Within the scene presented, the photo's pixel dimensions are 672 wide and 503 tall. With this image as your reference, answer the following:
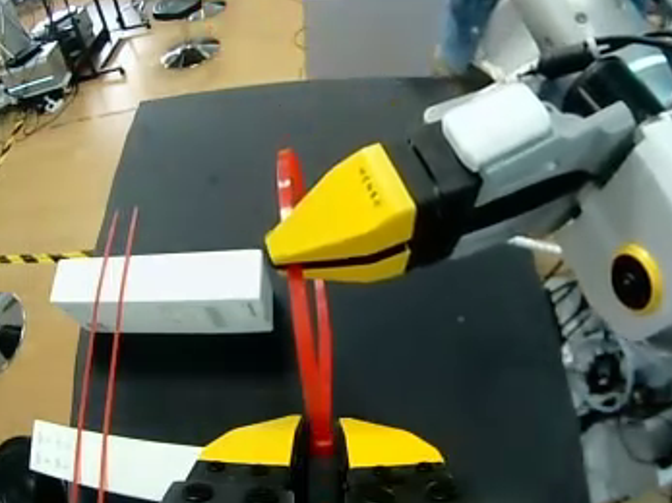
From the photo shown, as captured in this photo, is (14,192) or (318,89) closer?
(318,89)

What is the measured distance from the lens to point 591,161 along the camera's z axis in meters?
0.125

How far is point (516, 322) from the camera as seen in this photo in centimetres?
53.9

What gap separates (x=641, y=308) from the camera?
12.1 centimetres

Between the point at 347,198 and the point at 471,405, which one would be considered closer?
the point at 347,198

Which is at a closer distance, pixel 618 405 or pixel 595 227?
pixel 595 227

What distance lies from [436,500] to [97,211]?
1.891 metres

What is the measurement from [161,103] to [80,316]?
519mm

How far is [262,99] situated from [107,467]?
69.8 cm

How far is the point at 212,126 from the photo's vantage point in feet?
2.414

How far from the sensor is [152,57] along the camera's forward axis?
2.249 m

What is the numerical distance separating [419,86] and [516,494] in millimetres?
766

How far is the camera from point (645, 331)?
0.413 feet

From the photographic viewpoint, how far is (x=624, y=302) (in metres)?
0.130

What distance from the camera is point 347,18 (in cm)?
159.0

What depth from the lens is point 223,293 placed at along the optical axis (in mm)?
436

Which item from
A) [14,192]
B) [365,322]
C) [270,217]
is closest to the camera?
[365,322]

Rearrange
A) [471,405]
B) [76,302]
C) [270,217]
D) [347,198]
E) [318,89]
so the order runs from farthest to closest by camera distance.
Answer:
[318,89], [270,217], [471,405], [76,302], [347,198]

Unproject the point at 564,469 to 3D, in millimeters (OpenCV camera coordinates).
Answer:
(302, 288, 424)

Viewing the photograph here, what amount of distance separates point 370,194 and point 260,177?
57.3 cm

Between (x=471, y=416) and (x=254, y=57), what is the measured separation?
90.53 inches

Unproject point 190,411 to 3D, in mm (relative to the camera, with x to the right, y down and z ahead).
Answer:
(-182, 203, 469)

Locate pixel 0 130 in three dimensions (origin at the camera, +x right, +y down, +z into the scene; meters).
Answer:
(-2.194, -0.787, 1.937)
